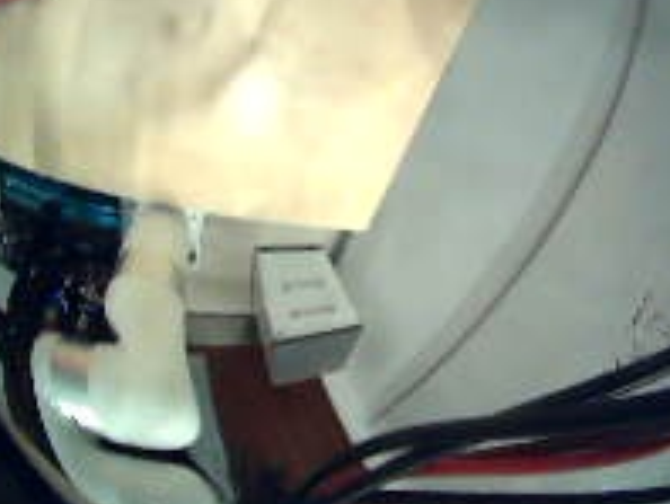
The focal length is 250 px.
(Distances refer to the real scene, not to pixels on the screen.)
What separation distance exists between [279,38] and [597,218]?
0.76 m

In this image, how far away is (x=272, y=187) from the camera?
14.23 inches

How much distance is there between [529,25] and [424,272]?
0.99 m

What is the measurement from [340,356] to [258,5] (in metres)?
1.42

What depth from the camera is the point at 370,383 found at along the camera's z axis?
4.390ft

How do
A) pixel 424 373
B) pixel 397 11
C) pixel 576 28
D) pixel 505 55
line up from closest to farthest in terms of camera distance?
pixel 397 11 → pixel 576 28 → pixel 505 55 → pixel 424 373

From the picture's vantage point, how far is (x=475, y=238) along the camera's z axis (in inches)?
30.02

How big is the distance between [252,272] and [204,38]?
1433mm

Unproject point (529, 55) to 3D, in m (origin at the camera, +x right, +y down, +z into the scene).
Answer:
(0.602, -0.575, 0.470)

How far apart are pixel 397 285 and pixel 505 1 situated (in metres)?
1.25

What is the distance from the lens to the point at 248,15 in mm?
194

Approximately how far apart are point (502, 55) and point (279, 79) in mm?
819

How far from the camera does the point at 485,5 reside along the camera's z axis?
53.7 centimetres

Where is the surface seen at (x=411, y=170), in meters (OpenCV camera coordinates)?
(0.318, -0.332, 0.994)

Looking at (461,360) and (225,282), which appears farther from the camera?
(225,282)

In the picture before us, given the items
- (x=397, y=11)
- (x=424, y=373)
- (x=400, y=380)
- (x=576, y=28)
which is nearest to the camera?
(x=397, y=11)

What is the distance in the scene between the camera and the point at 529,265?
60.1 centimetres

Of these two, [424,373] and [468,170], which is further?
[424,373]

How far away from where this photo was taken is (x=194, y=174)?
31.0 cm

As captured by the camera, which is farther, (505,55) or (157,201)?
(505,55)

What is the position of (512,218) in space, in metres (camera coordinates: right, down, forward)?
(0.524, -0.071, 0.641)

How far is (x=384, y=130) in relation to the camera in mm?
349

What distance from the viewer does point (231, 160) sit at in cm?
31.4
